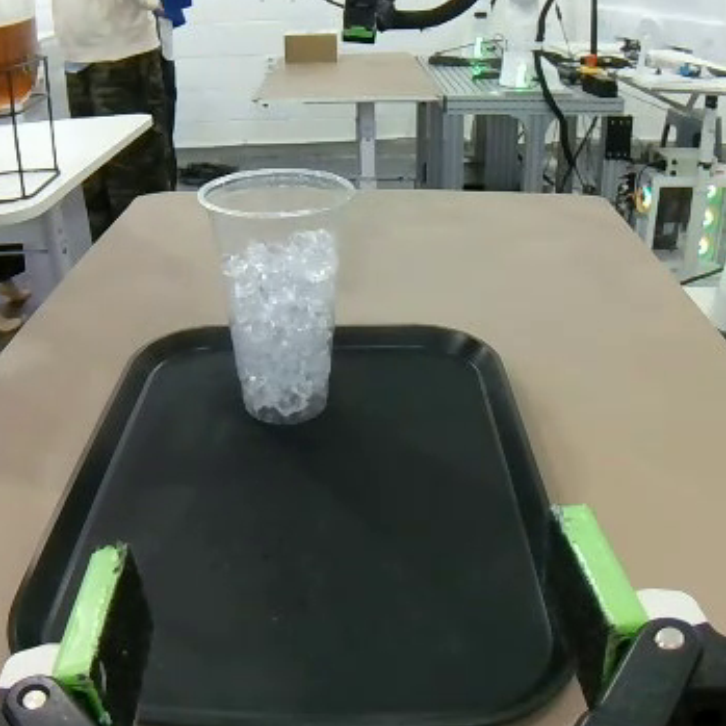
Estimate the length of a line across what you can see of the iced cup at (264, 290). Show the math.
Real size ≈ 15.4 cm
Edges: (249, 410), (280, 170)
Size in pixels = sqrt((280 - 249)^2 + (410 - 170)^2) = 242 px
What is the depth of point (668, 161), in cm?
258.7
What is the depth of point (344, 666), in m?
0.31
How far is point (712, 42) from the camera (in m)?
2.04
